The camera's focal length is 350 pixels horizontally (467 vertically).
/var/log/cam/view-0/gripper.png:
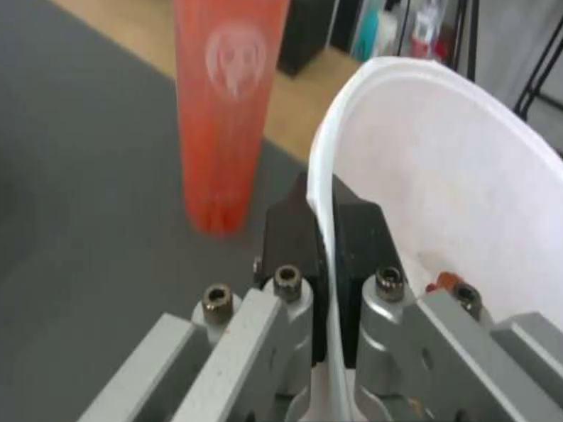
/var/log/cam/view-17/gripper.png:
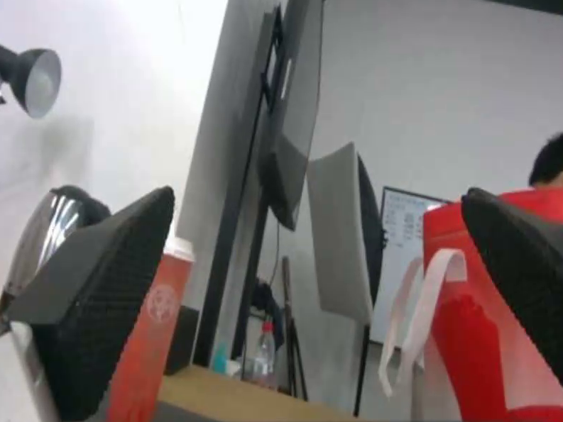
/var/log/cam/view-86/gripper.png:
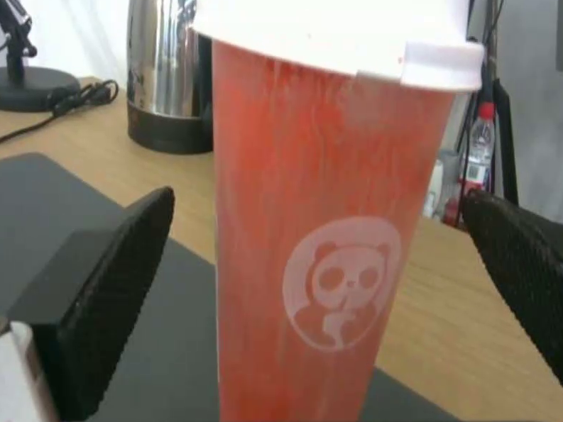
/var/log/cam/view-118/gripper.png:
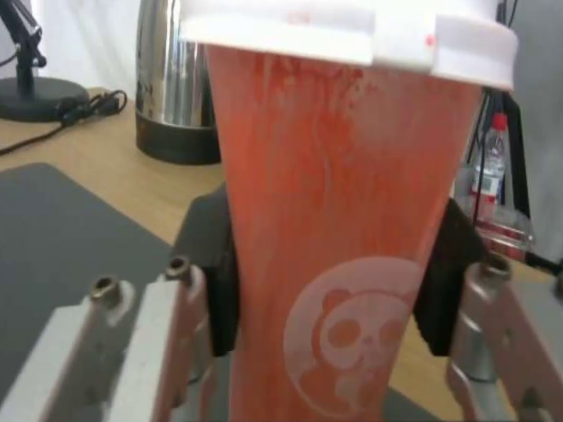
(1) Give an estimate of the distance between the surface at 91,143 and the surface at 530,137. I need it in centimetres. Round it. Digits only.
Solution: 247
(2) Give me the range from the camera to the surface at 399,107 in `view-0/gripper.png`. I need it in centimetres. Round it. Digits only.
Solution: 19
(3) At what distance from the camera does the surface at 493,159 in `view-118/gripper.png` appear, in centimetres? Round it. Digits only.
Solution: 81
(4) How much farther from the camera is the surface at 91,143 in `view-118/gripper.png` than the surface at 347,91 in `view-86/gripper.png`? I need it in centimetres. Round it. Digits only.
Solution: 43
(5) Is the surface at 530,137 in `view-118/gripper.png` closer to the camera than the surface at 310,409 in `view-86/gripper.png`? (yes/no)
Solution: no
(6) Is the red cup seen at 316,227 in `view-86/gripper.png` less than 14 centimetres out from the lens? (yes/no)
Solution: yes
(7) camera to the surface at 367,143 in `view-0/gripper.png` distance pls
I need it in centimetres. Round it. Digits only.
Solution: 19
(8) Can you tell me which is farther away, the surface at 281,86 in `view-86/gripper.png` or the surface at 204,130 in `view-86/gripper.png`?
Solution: surface at 204,130 in `view-86/gripper.png`
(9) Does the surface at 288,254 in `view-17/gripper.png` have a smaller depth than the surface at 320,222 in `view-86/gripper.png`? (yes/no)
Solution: no
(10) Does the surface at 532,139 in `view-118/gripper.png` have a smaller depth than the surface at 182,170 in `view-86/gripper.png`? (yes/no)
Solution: no
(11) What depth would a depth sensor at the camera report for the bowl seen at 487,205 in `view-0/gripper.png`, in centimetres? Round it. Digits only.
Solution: 21
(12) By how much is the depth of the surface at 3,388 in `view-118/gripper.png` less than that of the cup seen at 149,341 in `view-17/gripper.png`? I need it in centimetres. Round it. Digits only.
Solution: 24
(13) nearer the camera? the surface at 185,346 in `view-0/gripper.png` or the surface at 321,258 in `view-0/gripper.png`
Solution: surface at 185,346 in `view-0/gripper.png`
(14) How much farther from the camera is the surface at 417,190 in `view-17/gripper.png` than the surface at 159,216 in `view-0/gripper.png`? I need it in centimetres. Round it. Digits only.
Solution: 238
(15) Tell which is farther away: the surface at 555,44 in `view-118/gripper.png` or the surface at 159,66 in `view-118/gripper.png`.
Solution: surface at 555,44 in `view-118/gripper.png`
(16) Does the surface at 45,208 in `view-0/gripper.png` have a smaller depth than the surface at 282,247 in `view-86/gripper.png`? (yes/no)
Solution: no
